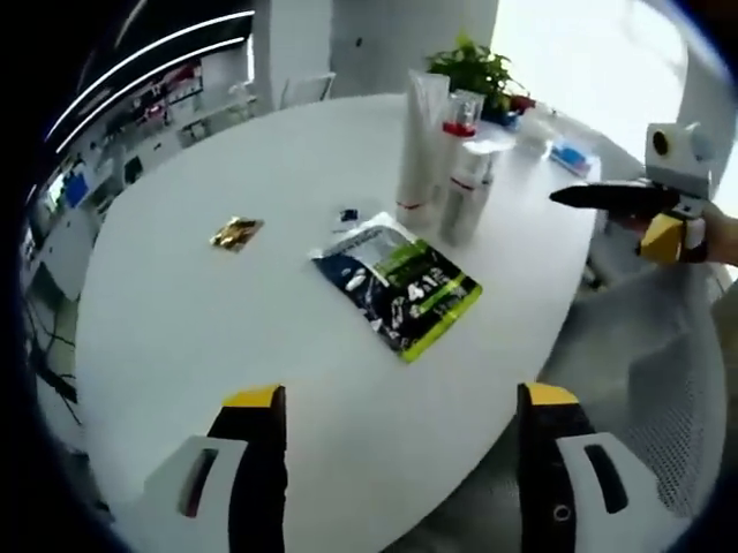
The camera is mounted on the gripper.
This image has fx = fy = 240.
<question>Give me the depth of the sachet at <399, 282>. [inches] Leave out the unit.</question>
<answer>9.6</answer>
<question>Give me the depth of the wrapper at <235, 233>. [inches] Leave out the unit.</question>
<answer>11.1</answer>
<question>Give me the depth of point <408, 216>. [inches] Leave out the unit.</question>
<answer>11.4</answer>
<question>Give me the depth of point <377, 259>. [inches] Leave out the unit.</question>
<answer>10.4</answer>
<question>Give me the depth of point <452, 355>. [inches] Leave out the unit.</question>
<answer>8.1</answer>
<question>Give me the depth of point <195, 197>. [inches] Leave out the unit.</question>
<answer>13.6</answer>
